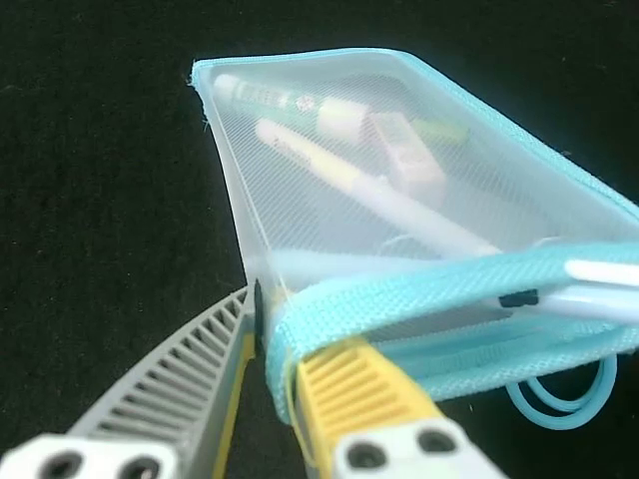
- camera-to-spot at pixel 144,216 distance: 0.258 m
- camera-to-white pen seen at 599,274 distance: 0.120 m
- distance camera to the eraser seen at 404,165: 0.229 m
